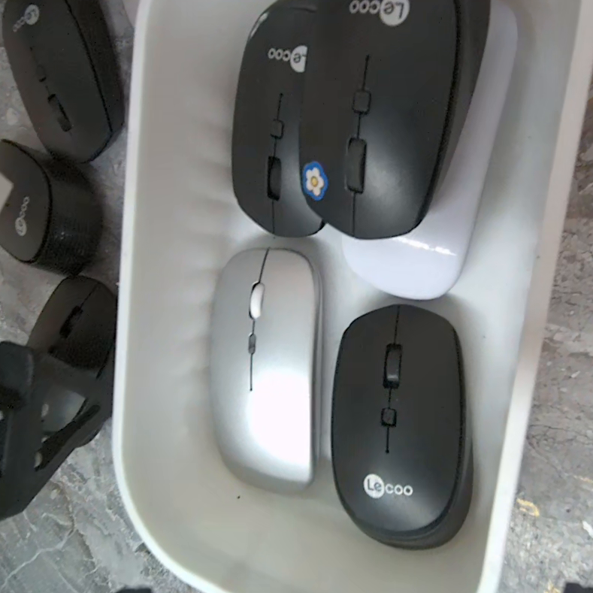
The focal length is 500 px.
Looking at this photo, which side of the stickered black mouse at (395, 86) holds the silver mouse at (264, 365), right or left? Answer in JSON.
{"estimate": "left"}
Which sits closer to the frame's right border: the flat black mouse at (399, 431) or the silver mouse at (264, 365)? Answer in JSON.
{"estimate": "the flat black mouse"}
Looking at this photo's reflection in a mirror, which side of the picture is the white mouse at (449, 256) on, left or right? Answer in JSON.
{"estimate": "left"}
In a top-to-bottom list of what's in the photo, would the white mouse at (449, 256) be placed after the flat black mouse at (399, 431)? Answer in JSON.
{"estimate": "no"}
If this photo were flipped upside down, would the stickered black mouse at (395, 86) appear below the flat black mouse at (399, 431)? Answer in JSON.
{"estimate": "yes"}
